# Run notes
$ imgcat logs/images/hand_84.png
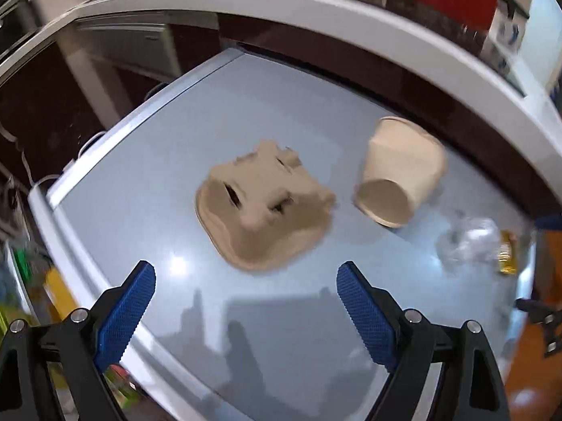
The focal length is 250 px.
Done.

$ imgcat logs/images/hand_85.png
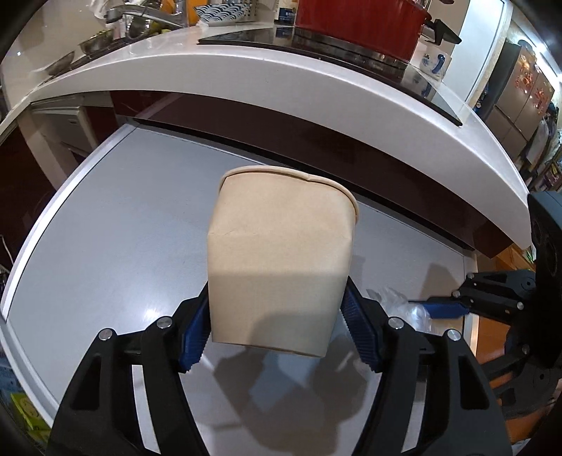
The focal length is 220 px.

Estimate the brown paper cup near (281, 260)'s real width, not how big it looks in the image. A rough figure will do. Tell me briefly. Something like 3 inches.
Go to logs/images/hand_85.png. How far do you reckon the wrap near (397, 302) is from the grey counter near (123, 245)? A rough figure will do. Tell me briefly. Straight line: 9 inches.
